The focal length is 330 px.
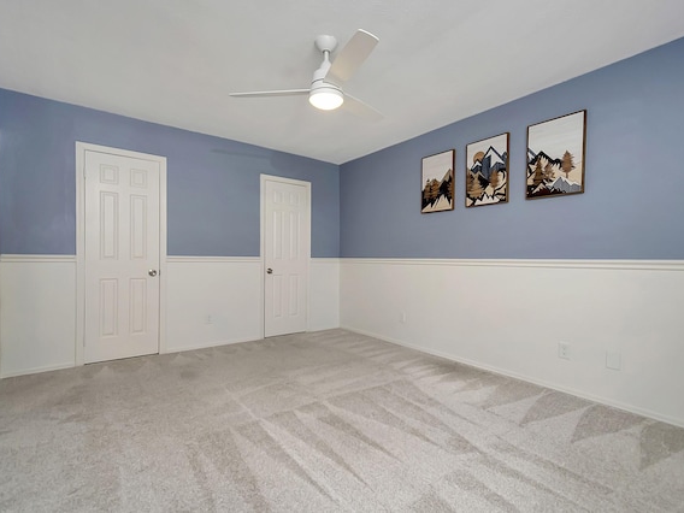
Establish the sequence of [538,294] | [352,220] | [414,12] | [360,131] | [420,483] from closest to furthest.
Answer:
1. [420,483]
2. [414,12]
3. [538,294]
4. [360,131]
5. [352,220]

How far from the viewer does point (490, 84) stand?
275 centimetres

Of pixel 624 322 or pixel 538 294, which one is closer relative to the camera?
pixel 624 322

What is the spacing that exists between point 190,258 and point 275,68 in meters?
2.35

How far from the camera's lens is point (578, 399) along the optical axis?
8.31 ft

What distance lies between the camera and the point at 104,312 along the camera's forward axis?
3381mm

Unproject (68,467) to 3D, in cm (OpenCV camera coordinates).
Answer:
(-137, 106, 167)

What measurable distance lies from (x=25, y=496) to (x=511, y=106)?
13.6 feet

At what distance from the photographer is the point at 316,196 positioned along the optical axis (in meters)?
4.93

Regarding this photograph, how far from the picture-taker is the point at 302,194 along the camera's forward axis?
480 cm

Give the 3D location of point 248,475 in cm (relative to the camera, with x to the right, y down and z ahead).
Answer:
(-46, 107, 162)

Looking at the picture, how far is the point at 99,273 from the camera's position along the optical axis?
3.36 metres

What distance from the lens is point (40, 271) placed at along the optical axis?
3074 millimetres

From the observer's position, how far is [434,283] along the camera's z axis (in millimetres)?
3742

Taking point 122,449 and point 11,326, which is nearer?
point 122,449

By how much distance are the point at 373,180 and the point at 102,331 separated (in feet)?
11.8

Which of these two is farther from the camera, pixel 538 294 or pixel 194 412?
pixel 538 294

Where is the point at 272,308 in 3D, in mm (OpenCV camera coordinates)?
(-937, 711, 4508)

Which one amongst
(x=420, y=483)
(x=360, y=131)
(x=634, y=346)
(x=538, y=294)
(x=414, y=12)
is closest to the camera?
(x=420, y=483)

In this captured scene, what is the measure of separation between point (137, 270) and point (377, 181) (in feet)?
10.1

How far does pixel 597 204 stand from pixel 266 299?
144 inches

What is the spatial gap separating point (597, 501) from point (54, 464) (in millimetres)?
2607

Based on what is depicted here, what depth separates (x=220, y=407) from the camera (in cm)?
235
